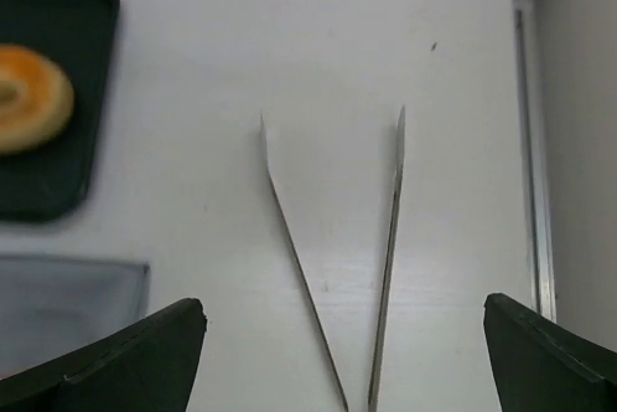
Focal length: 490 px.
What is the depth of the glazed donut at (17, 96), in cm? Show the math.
Physical span ≈ 8.4 cm
Edges: (17, 46), (17, 152)
Span in pixels = 152 - 46 = 106 px
Depth = focal length · physical span / span in pixels = 490 · 8.4 / 106 = 38.8 cm
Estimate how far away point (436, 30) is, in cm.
48.3
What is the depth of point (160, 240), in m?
0.400
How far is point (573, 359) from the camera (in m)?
0.092
